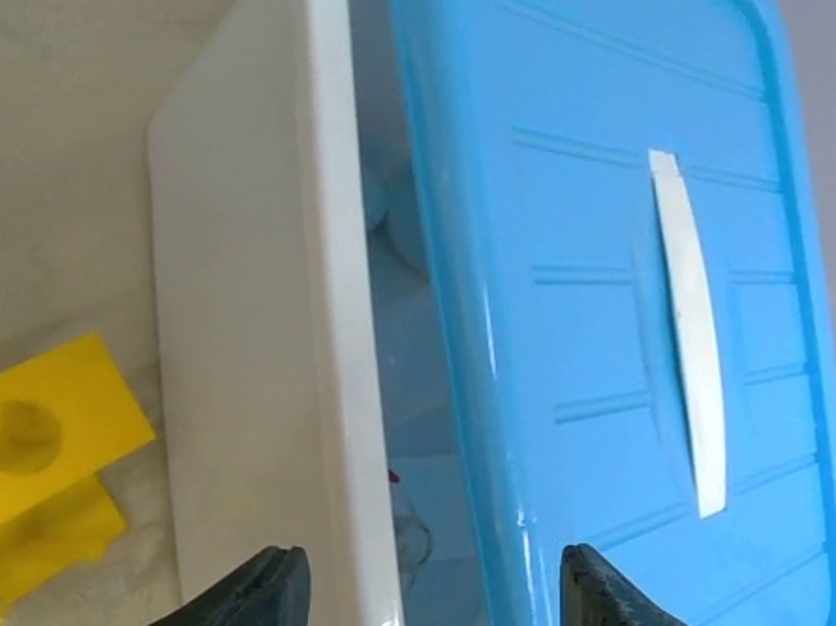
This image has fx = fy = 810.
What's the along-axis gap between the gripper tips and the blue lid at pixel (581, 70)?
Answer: 18.1 cm
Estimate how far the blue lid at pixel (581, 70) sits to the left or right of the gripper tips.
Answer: 4.3 cm to the right
